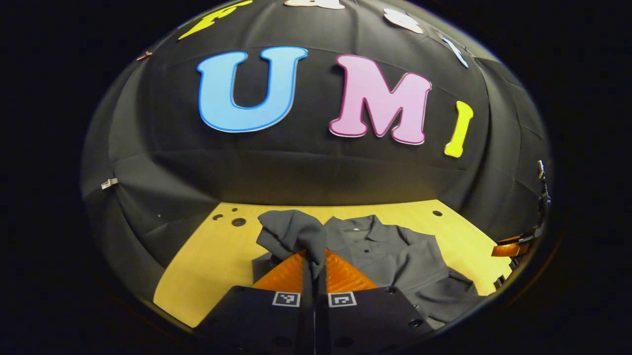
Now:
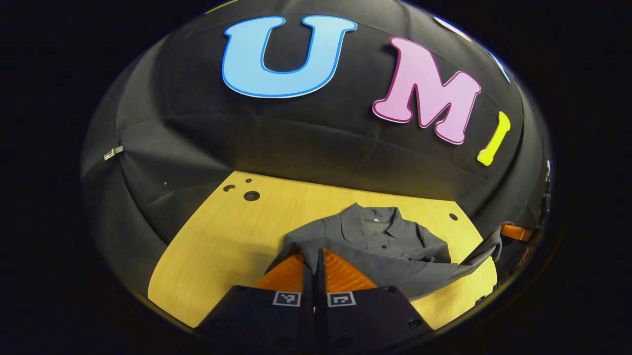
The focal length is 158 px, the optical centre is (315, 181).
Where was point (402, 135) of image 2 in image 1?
[362, 147]
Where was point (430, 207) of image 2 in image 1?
[410, 209]
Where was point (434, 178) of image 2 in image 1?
[406, 181]
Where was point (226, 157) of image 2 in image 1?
[212, 190]
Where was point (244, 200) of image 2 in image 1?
[232, 226]
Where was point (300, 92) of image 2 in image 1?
[266, 124]
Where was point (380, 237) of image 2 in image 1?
[361, 243]
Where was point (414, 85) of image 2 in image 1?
[364, 98]
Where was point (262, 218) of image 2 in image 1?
[250, 239]
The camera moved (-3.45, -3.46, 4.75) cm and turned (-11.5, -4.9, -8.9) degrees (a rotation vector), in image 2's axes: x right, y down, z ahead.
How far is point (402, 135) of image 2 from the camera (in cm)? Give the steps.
In image 1: (362, 147)
Lens distortion: too large to triangulate
Depth ≈ 38.2 cm
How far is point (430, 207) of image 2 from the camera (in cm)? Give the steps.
In image 1: (410, 209)
Lens distortion: too large to triangulate
Depth ≈ 53.8 cm
